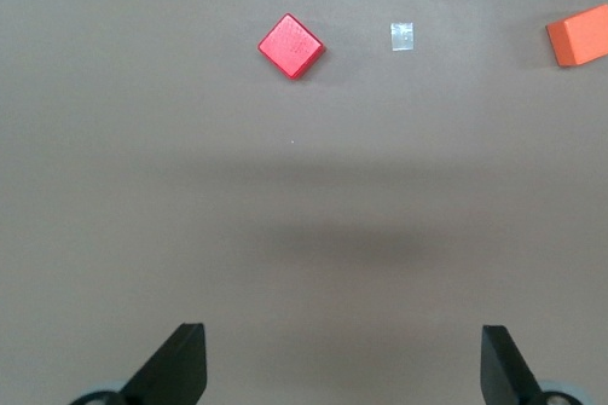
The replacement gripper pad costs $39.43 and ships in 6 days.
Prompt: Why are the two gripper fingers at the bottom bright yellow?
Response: They aren't yellow; the gripper fingers are black.

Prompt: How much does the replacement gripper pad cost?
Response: The replacement gripper pad costs $39.43.

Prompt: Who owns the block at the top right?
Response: Can't tell from the photo.

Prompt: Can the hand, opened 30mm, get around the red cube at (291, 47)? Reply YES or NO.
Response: NO

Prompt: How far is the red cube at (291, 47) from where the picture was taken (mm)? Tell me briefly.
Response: Around 492mm.

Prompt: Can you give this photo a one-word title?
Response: Blocks

